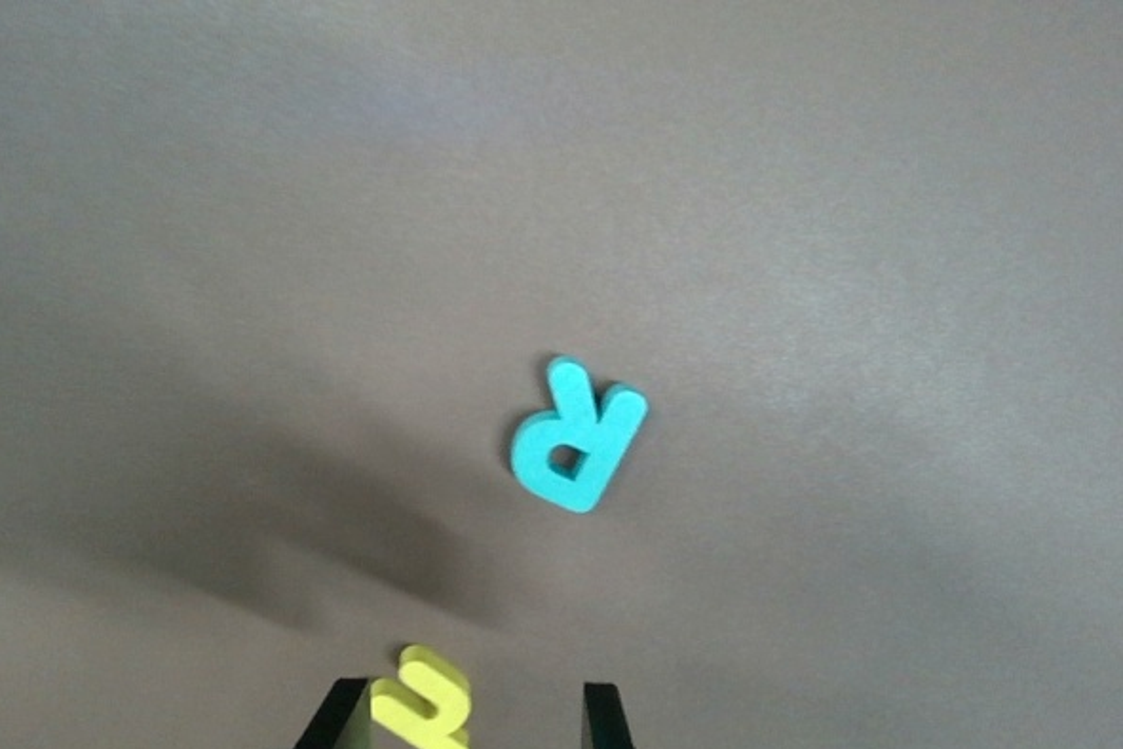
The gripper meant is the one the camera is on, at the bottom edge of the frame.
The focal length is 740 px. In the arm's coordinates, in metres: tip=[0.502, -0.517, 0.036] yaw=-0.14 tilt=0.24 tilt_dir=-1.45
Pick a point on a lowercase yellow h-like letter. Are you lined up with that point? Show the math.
Lowercase yellow h-like letter: at (422, 706)
Going straight down, the gripper lands at: (473, 641)
Error right in the picture: about -0.016 m
Error up in the picture: about -0.018 m
Picture right, in the arm's axes = (cos(yaw), sin(yaw)) = (cos(-0.14), sin(-0.14)) = (0.990, -0.140)
Picture up, in the arm's axes = (-sin(yaw), cos(yaw)) = (0.140, 0.990)
Move = error right * picture right + error up * picture up = -0.016 * (0.990, -0.140) + (-0.018) * (0.140, 0.990) = (-0.018, -0.016) m
Goal = tip + move = (0.502, -0.517) + (-0.018, -0.016) = (0.484, -0.533) m
Distance to move = sqrt((-0.018)^2 + (-0.016)^2) = 0.024 m
Lined up (within 0.02 m)? 0.024 >= 0.02, so no
